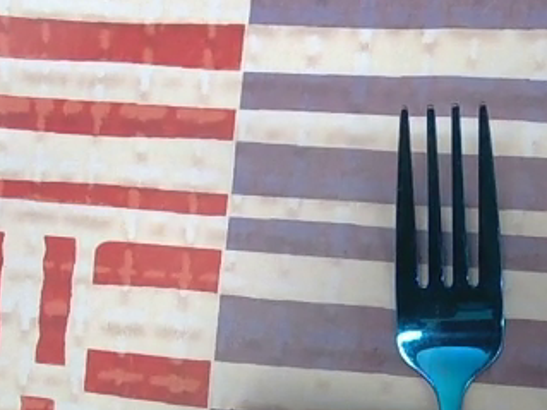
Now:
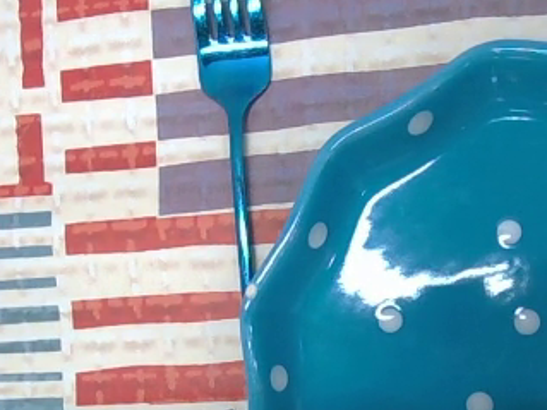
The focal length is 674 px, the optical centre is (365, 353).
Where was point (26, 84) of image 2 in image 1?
[40, 359]
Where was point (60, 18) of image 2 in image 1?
[97, 279]
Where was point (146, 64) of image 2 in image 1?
[204, 366]
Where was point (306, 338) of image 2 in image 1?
out of view
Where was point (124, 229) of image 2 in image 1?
out of view
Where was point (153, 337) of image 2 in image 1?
out of view
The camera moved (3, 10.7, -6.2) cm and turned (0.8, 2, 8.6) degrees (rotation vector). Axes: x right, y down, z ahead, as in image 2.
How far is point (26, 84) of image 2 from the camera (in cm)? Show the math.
Match in image 1: (40, 359)
Lens distortion: small
With the camera's turn undone = (40, 359) rotated by (-0.8, -2, -8.6) degrees = (16, 420)
Disparity in y = 420 - 84 = 336 px
Pixels from centre = 420 - 353 = 67 px
Depth = (focal length * move down - pixels from centre * move ahead) / disparity = (674 * 10.7 - 67 * (-6.2)) / 336 = (7211.8 - (-415.4)) / 336 = 7627.2 / 336 = 22.7 cm
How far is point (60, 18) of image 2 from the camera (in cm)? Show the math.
Match in image 1: (97, 279)
Lens distortion: small
With the camera's turn undone = (97, 279) rotated by (-0.8, -2, -8.6) degrees = (62, 331)
Disparity in y = 331 - 18 = 313 px
Pixels from centre = 331 - 353 = -22 px
Depth = (focal length * move down - pixels from centre * move ahead) / disparity = (674 * 10.7 - (-22) * (-6.2)) / 313 = (7211.8 - 136.4) / 313 = 7075.4 / 313 = 22.6 cm
